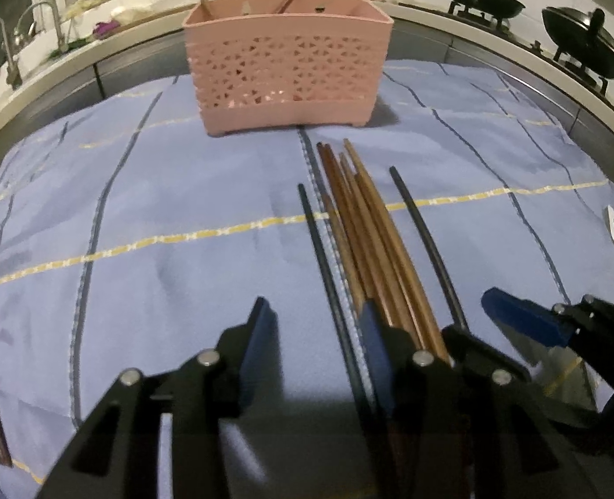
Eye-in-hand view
Which one is farther, camera-wise: the pink perforated basket near <289, 67> or point <250, 365>?
the pink perforated basket near <289, 67>
Let me know the depth of the striped blue cloth near <135, 213>. I need it in cm.
Close to 15.9 cm.
Work out which of point <481, 152> and point <283, 27> is closer to the camera.
It's point <283, 27>.
For this image, determine the depth of point <149, 43>. I need it in cm.
The depth is 38.4 cm.
Tell me the distance between the camera and point <223, 159>. I need it in cm.
Maybe 19.3 cm.
What's the depth of point <535, 271> in this frame in cm?
Its depth is about 14.4 cm.
How far is point <342, 28> from where the picture was taken in cm?
Roughly 14.8 cm.
If you measured straight from point <481, 152> to the striped blue cloth near <135, 213> with a ruler, what would you get in cm?
Approximately 30.7 cm.
